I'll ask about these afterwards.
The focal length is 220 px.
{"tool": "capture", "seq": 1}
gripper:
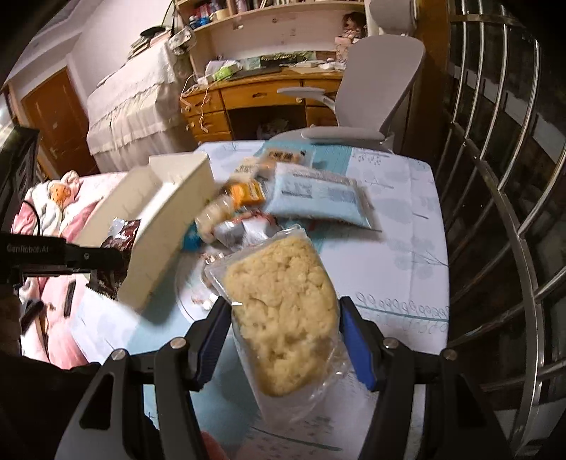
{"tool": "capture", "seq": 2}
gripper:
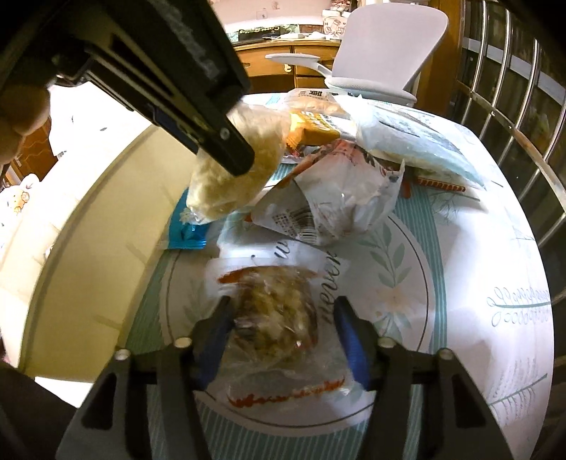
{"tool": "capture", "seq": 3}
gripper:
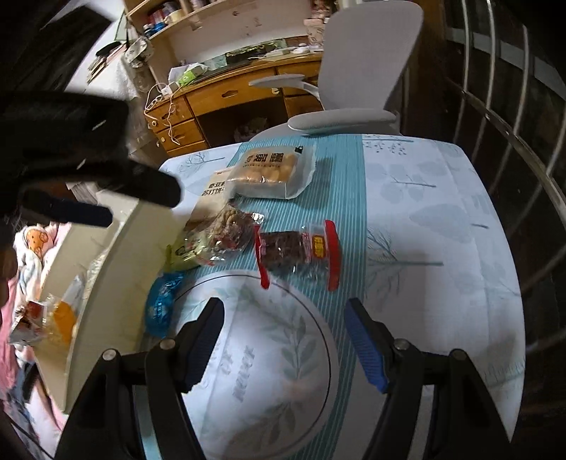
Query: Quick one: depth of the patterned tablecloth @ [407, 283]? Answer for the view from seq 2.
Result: 14.1 cm.
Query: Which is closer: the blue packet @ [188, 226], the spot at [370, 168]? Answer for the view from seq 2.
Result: The spot at [370, 168].
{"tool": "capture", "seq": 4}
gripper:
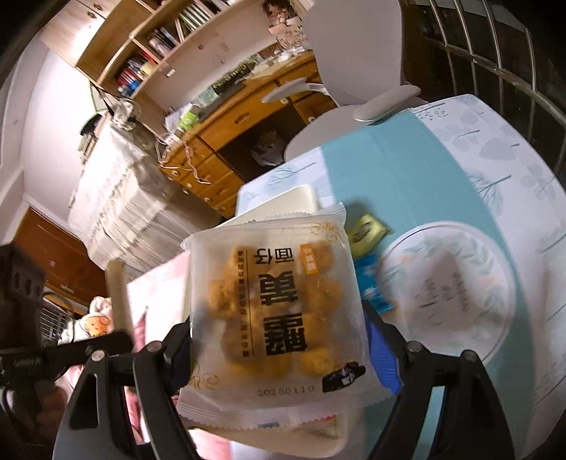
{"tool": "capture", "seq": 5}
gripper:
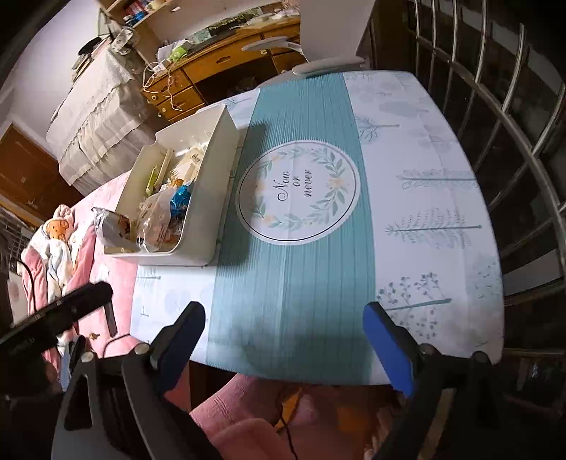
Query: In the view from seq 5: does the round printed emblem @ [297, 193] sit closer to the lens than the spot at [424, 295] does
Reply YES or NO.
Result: NO.
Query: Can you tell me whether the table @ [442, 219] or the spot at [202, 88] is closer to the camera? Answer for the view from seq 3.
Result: The table @ [442, 219].
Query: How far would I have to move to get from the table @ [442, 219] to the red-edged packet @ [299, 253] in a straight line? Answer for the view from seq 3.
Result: 17.9 cm.
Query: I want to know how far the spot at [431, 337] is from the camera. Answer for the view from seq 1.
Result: 22.2 cm.
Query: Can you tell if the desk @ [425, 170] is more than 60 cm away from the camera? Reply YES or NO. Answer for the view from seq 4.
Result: NO.
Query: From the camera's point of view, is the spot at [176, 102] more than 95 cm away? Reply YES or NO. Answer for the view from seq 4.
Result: YES.
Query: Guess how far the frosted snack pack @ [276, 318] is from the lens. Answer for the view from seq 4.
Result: 9.1 cm.
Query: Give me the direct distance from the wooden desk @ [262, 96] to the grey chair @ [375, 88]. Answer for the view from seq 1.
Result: 67.2 cm.
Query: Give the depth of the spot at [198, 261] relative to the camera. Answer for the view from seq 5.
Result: 30.9 cm.
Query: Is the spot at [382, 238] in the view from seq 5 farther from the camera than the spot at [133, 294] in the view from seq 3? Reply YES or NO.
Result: YES.
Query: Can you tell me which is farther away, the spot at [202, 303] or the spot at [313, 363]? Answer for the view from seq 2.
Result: The spot at [202, 303].
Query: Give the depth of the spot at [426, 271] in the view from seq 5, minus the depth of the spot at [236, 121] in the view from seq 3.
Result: -111.7 cm.
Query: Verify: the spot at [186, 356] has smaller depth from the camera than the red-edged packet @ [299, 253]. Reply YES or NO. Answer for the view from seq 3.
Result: YES.
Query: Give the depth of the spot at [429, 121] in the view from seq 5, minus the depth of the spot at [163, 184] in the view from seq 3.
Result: 21.4 cm.
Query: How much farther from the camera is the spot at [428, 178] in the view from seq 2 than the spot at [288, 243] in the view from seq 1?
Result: 4.9 cm.
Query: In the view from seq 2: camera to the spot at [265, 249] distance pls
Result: 16.7 cm.
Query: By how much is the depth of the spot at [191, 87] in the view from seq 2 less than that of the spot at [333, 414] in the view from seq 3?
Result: 7.2 cm.
